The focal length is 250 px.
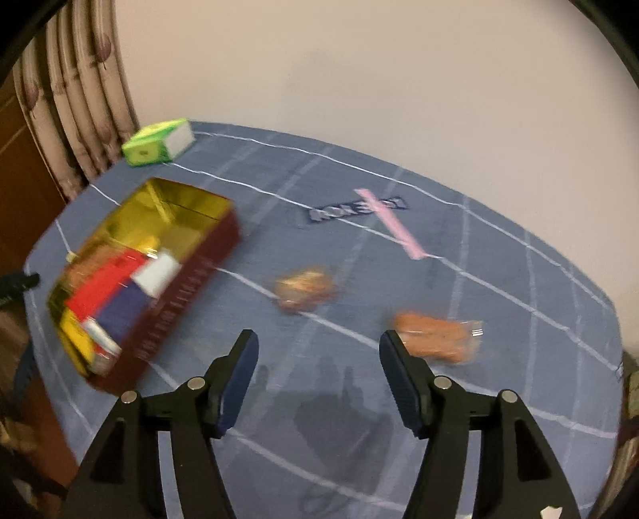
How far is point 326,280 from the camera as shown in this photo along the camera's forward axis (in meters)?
0.219

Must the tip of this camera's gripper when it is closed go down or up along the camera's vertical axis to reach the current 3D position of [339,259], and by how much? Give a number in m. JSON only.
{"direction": "up", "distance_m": 0.050}

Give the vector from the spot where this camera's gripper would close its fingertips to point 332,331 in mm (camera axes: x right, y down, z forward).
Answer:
(11, 16, 86)

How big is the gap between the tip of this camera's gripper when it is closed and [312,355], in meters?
0.081

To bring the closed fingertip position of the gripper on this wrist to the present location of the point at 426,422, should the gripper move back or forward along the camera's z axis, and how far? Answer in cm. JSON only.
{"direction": "back", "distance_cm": 7.0}

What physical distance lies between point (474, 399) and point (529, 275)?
1.023 ft

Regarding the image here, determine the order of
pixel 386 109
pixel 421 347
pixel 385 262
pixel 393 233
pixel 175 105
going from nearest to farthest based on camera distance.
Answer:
pixel 421 347
pixel 385 262
pixel 393 233
pixel 386 109
pixel 175 105

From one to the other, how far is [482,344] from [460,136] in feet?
0.945

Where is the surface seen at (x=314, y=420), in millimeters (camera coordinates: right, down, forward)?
(-3, 117, 171)

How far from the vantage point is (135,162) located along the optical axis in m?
0.376

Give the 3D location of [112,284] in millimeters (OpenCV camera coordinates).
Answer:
(-204, 12, 182)

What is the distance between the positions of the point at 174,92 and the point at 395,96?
23.24 inches

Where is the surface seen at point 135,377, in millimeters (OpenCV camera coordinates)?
(-168, 96, 165)

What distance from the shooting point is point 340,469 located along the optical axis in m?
0.146

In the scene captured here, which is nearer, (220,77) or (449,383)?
(449,383)

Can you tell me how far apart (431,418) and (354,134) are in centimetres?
41.8

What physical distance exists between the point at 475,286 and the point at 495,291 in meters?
0.031

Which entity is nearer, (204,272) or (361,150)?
(204,272)

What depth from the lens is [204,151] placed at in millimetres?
395

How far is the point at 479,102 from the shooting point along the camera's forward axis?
0.226m

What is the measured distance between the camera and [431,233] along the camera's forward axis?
0.285m

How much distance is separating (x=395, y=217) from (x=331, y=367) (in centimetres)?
19.9

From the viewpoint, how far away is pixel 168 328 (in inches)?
7.81

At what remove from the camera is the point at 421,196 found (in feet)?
1.069

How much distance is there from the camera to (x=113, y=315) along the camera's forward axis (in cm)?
16.1

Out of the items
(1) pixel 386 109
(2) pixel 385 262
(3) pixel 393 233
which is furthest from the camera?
(1) pixel 386 109

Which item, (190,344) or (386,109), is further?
(386,109)
